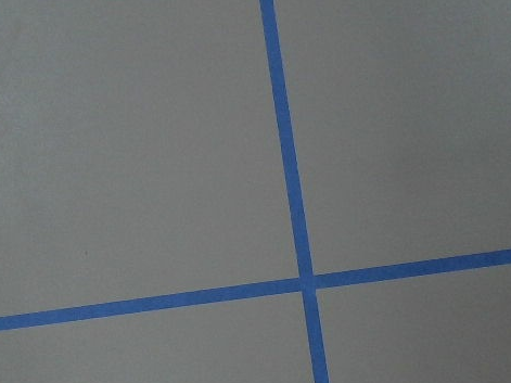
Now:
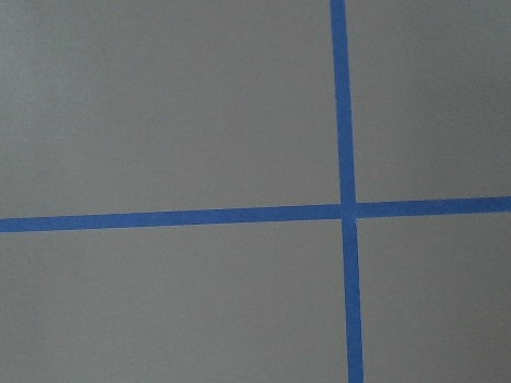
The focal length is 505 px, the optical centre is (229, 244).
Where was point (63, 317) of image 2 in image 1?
out of view
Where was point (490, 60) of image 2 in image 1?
[424, 131]
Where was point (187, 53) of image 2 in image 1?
[143, 149]
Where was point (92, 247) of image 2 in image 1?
[71, 339]
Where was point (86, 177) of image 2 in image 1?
[59, 273]
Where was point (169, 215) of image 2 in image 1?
[141, 302]
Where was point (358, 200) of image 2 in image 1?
[315, 272]
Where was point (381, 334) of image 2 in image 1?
out of view
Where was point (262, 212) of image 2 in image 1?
[226, 291]
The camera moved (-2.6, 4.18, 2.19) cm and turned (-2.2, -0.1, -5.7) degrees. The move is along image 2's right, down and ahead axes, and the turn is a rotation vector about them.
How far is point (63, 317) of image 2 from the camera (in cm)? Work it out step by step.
In image 1: out of view, so can't triangulate
Depth by eye: about 35.5 cm
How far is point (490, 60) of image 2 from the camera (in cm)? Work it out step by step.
In image 1: (424, 131)
Lens distortion: small
Without the rotation = (424, 131) rotated by (2.2, 0.1, 5.7) degrees = (438, 131)
Disparity in y = 131 - 60 = 71 px
Pixels from centre = 131 - 244 = -113 px
Depth = (focal length * move down - pixels from centre * move ahead) / disparity = (505 * 4.18 - (-113) * 2.19) / 71 = (2110.9 - (-247.47)) / 71 = 2358.37 / 71 = 33.2 cm
